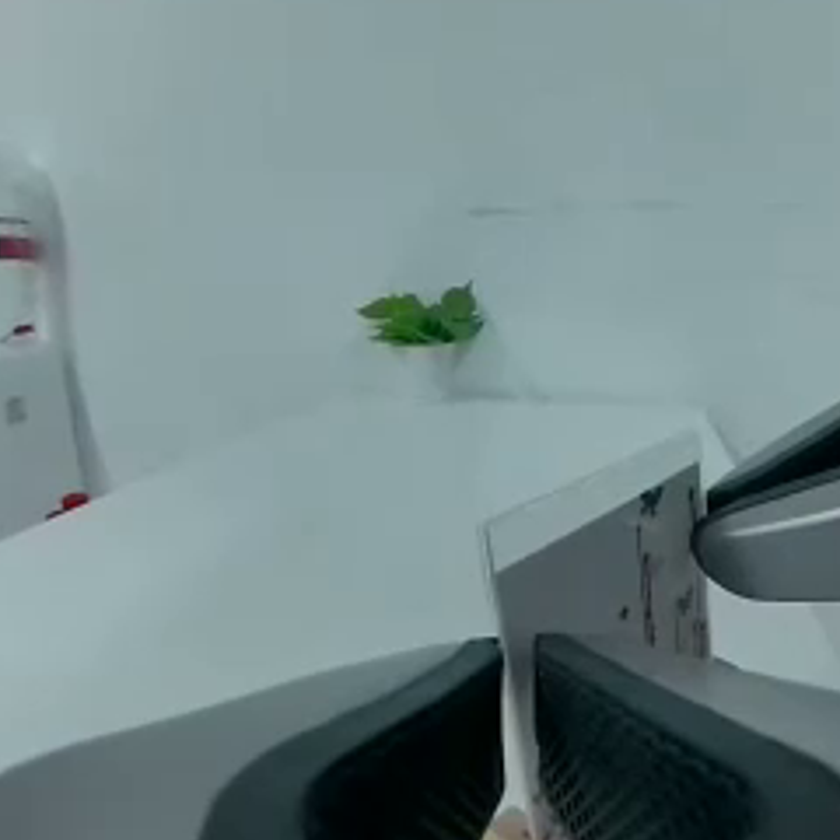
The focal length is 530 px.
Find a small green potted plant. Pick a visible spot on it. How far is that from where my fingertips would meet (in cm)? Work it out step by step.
Where the fingertips would meet: at (536, 631), depth ≈ 11.0 cm
Small green potted plant: at (421, 330), depth ≈ 79.2 cm
Ahead = object depth - fingertip depth = 79.2 - 11.0 = 68.2 cm
Right of the fingertips ≈ -12.7 cm
Down from the fingertips ≈ -14.1 cm
Distance = √(ahead² + right² + down²) = √(68.2² + (-12.7)² + (-14.1)²) = 70.8 cm
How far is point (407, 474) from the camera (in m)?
0.533
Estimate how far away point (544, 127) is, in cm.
76.4
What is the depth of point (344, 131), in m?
0.826
